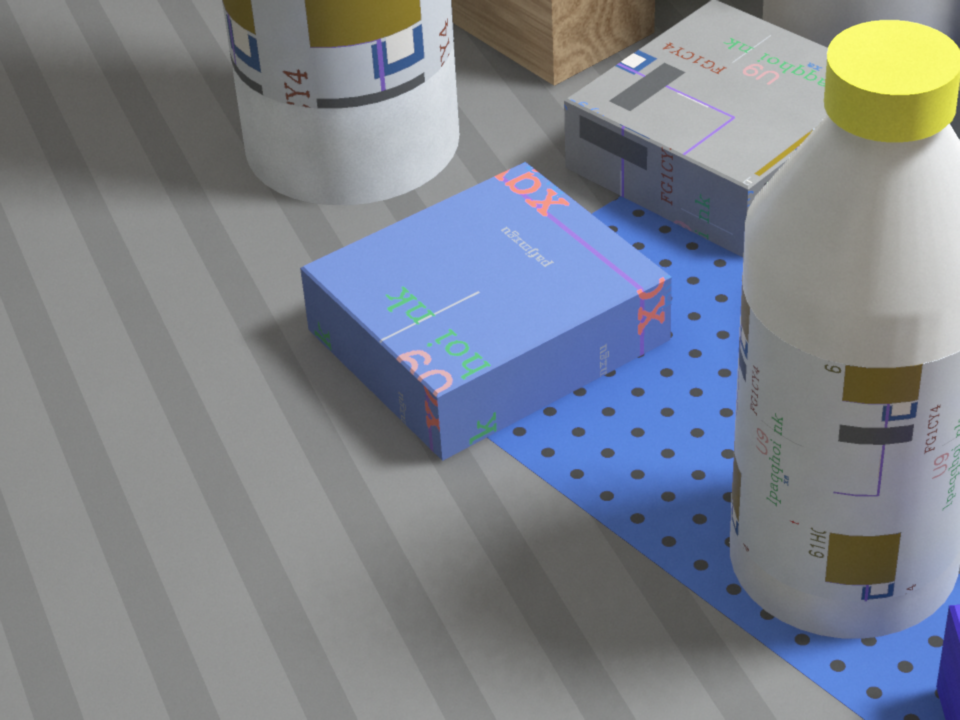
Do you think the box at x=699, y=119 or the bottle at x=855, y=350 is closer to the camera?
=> the bottle
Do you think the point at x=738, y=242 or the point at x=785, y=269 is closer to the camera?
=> the point at x=785, y=269
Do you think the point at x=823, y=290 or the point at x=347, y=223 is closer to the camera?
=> the point at x=823, y=290
